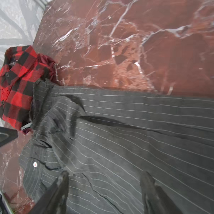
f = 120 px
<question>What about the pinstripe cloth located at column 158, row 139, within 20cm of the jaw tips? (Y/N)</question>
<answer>Y</answer>
